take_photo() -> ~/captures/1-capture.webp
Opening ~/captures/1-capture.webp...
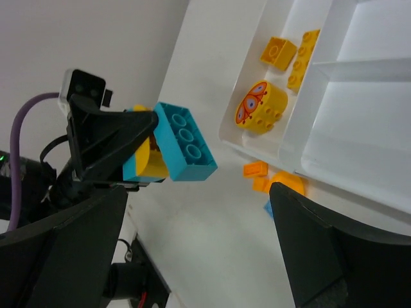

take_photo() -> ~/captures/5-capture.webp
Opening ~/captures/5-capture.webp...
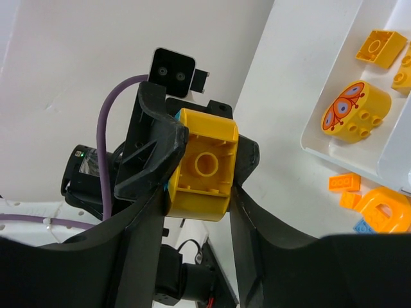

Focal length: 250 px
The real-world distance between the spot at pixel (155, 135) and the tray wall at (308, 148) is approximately 188 mm.
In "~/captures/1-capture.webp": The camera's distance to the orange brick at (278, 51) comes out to 297 mm.
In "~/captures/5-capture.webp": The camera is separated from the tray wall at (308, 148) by 281 mm.
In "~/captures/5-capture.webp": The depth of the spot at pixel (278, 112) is 451 mm.
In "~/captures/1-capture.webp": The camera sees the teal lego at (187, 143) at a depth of 190 mm.
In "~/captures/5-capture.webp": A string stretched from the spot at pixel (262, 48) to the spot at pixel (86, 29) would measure 423 mm.
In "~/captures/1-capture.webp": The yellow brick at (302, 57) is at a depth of 268 mm.
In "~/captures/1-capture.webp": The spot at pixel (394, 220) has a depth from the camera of 187 mm.
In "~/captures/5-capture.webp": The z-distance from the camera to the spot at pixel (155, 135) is 163 mm.
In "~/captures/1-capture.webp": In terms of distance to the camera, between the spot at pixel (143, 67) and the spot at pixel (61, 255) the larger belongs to the spot at pixel (143, 67).
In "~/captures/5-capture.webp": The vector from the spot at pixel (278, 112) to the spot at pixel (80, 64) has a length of 487 mm.
